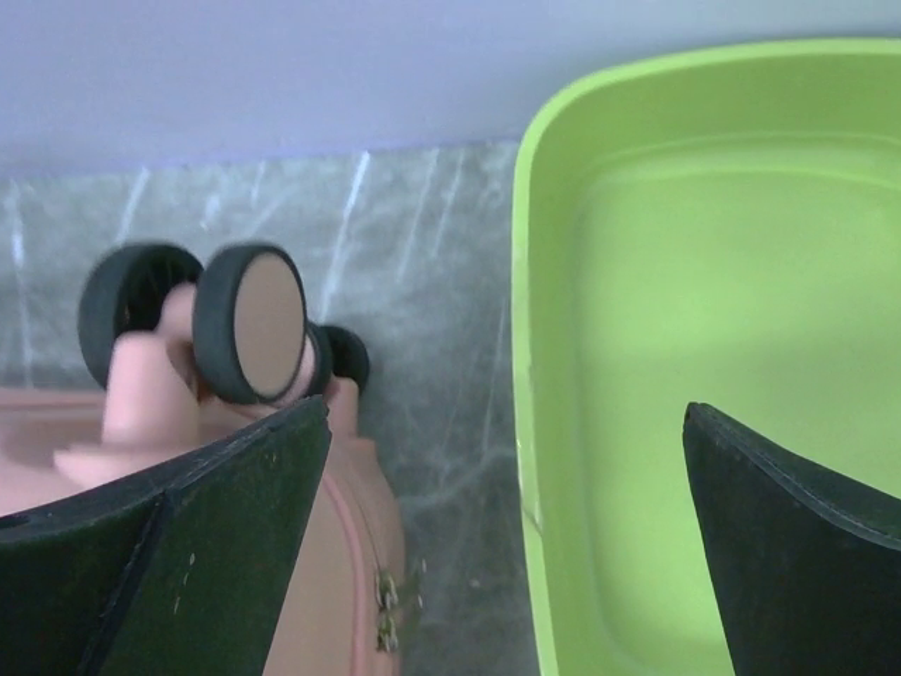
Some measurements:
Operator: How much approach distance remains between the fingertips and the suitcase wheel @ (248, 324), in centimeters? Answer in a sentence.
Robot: Measured along the approach axis, the fingertips are short of the suitcase wheel @ (248, 324) by 4.5 centimeters.
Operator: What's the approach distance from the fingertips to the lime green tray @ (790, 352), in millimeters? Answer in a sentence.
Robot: In the pointing direction, the distance still to close between the jaws and the lime green tray @ (790, 352) is 144 millimeters.
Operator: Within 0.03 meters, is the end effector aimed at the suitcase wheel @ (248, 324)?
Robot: No
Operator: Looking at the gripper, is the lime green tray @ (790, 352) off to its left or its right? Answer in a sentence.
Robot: Aligning the TCP with the lime green tray @ (790, 352) requires a shift to the right.
